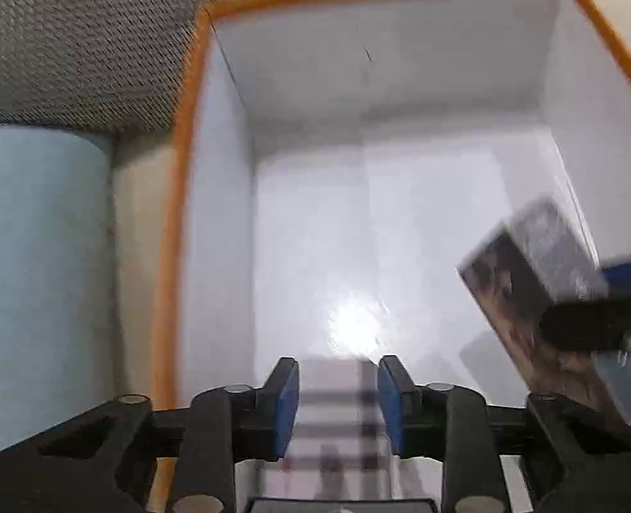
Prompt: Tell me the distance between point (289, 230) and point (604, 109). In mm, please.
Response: Somewhere around 202 millimeters.

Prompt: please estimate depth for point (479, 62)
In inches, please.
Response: 11.4 inches from the camera.

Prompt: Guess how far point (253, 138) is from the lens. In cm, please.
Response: Around 32.6 centimeters.

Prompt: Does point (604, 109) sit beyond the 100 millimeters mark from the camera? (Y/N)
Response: Y

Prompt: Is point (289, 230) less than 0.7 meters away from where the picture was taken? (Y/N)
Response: Y

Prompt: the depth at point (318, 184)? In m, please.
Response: Around 0.316 meters.

